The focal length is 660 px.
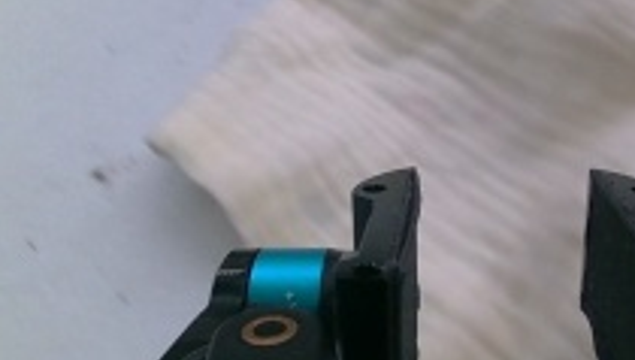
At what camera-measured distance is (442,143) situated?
0.19m

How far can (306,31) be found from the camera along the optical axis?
0.22 m

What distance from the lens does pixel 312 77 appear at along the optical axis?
0.20 metres

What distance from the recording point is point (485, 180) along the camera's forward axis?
0.592ft

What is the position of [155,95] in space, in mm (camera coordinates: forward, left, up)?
(230, 51, 28)

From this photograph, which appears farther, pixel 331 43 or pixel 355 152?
pixel 331 43

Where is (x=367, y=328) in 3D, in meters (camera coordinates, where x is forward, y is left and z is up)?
(0.075, -0.006, -0.017)

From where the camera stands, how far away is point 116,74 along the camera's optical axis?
0.780 feet

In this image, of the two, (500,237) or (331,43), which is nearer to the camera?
(500,237)

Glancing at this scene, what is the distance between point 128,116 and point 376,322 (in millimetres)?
167

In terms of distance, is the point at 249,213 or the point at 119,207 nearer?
the point at 249,213

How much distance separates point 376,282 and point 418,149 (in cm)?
12.0

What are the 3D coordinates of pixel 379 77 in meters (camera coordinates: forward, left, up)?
(0.206, -0.020, 0.032)

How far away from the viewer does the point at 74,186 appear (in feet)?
0.68

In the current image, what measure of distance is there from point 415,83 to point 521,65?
3.3cm

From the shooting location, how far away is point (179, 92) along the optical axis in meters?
0.23

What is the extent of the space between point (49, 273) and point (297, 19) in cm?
10.5

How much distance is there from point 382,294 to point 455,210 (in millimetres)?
110

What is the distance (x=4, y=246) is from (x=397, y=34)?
0.13 metres

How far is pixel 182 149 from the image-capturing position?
0.18 m

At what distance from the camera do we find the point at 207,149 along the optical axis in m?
0.18
